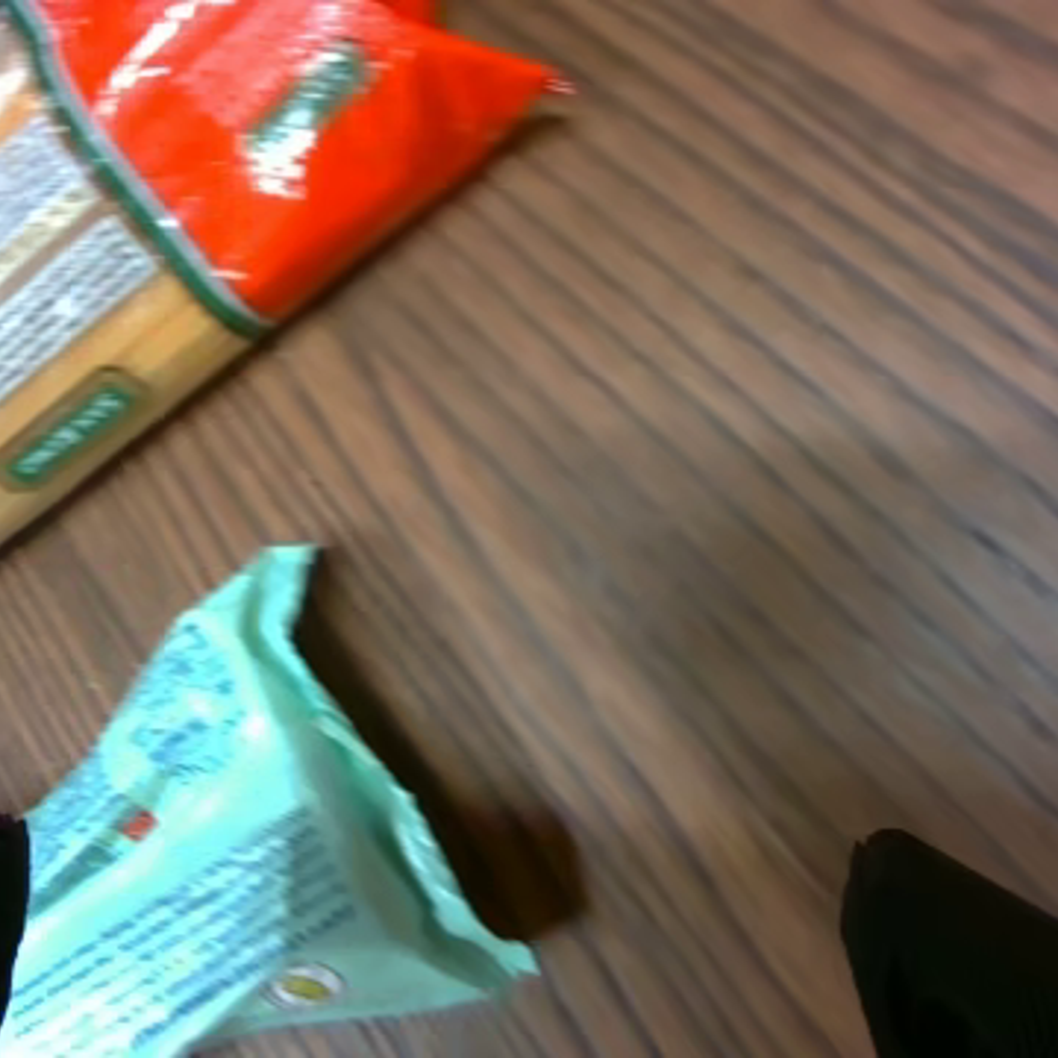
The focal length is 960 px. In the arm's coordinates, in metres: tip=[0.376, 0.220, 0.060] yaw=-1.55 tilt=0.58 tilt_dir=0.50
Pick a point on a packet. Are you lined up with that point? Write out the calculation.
Packet: at (248, 906)
Going straight down, the gripper lands at: (554, 764)
Gap right in the image ≈ -0.038 m
Gap up in the image ≈ -0.017 m
Image right, in the arm's axes = (cos(yaw), sin(yaw)) = (cos(-1.55), sin(-1.55)) = (0.021, -1.000)
Image up, in the arm's axes = (-sin(yaw), cos(yaw)) = (1.000, 0.021)
Move = gap right * image right + gap up * image up = -0.038 * (0.021, -1.000) + (-0.017) * (1.000, 0.021) = (-0.018, 0.038) m
Target = tip + move = (0.376, 0.220) + (-0.018, 0.038) = (0.358, 0.258) m
Distance to move = sqrt((-0.018)^2 + 0.038^2) = 0.042 m
Lined up (within 0.02 m)? 0.042 >= 0.02, so no
